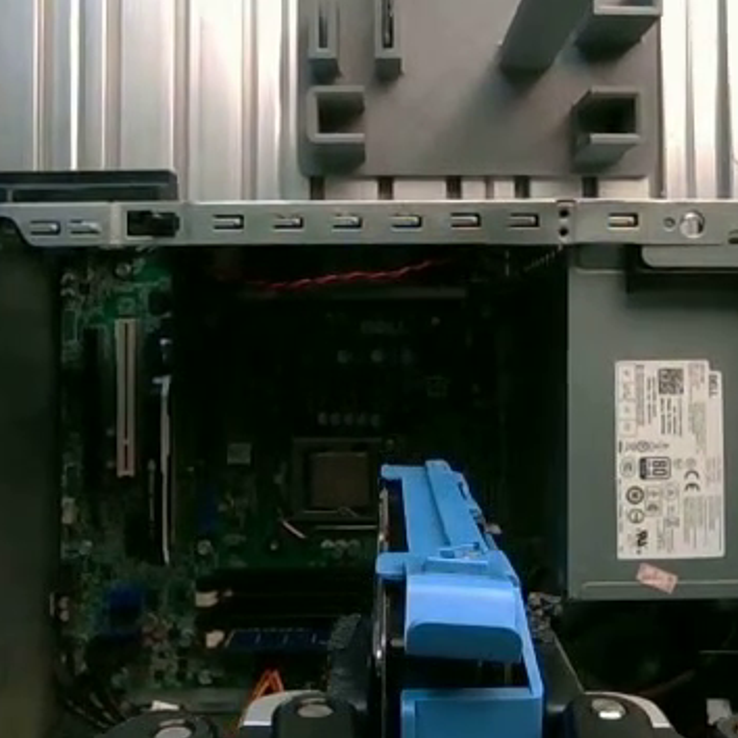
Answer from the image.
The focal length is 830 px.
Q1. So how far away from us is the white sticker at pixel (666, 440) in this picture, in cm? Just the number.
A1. 32.2

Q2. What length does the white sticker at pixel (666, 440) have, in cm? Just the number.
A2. 7.7

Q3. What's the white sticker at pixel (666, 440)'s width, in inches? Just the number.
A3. 1.7

